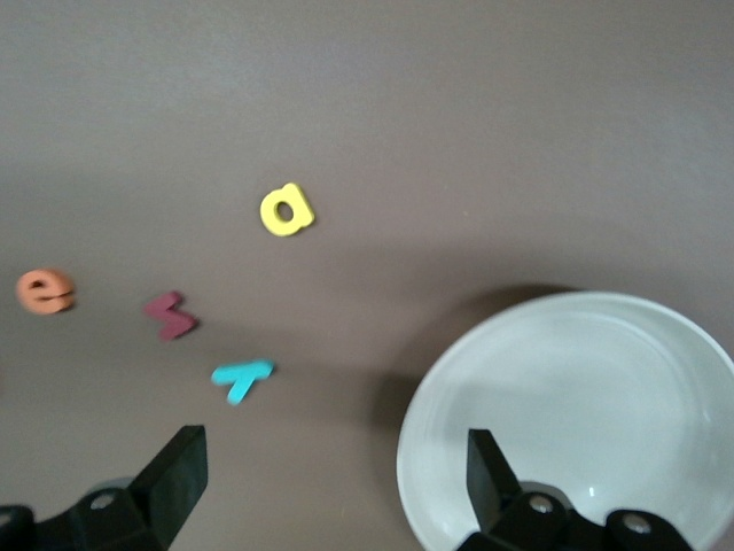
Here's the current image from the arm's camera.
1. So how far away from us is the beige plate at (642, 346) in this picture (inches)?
I'd estimate 9.8 inches.
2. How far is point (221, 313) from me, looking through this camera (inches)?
It's 10.3 inches away.
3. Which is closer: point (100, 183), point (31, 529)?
Point (31, 529) is closer.
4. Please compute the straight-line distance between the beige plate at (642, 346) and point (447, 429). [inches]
Around 4.7 inches.
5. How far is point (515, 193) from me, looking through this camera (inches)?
9.6 inches or so.
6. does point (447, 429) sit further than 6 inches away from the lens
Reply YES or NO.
YES
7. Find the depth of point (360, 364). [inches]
It's about 10.5 inches away.
